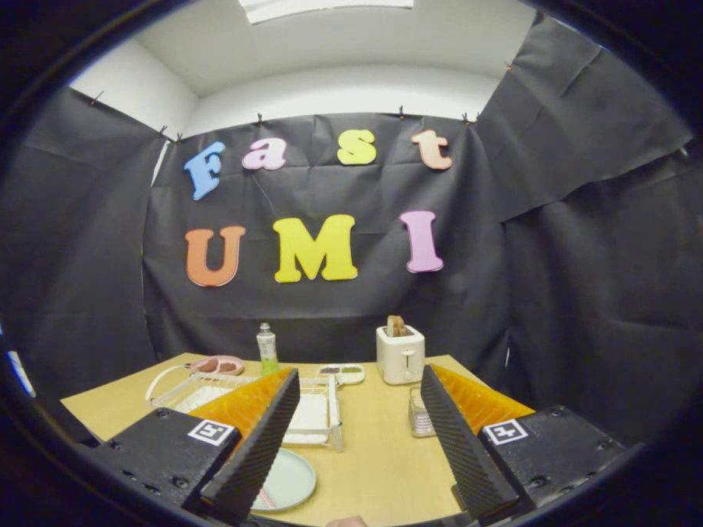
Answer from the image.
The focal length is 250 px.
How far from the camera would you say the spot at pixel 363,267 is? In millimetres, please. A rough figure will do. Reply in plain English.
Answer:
Seen from the camera, the spot at pixel 363,267 lies at a depth of 1024 mm.
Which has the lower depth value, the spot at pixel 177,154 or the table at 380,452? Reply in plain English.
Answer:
Weighing the spot at pixel 177,154 against the table at 380,452 for camera distance, the nearer is the table at 380,452.
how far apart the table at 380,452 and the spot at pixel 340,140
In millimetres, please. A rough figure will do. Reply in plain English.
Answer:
In the real scene, the table at 380,452 and the spot at pixel 340,140 are separated by 1353 mm, point to point.
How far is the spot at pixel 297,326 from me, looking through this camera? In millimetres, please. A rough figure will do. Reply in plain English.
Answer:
The distance from the camera to the spot at pixel 297,326 is 980 mm.
